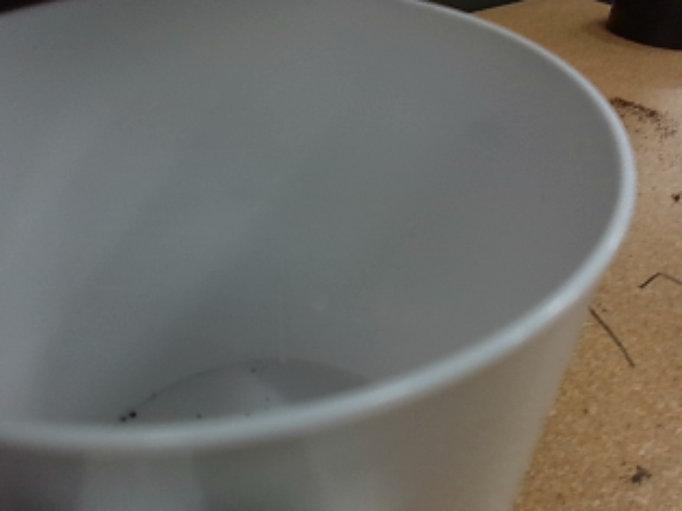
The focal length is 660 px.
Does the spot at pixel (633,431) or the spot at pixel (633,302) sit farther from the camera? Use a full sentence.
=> Of the two, the spot at pixel (633,431) and the spot at pixel (633,302), the farther is the spot at pixel (633,302).
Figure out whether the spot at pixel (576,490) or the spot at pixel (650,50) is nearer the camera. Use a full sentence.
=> Comparing the spot at pixel (650,50) with the spot at pixel (576,490), the nearer to the camera is the spot at pixel (576,490).
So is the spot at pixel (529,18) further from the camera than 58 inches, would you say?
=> no
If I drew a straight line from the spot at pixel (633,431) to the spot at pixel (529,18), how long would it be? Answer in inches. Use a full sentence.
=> The Euclidean distance from the spot at pixel (633,431) to the spot at pixel (529,18) measures 21.2 inches.
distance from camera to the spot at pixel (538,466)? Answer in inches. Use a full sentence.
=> The z-distance from the camera to the spot at pixel (538,466) is 8.3 inches.
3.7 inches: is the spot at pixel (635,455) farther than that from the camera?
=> yes
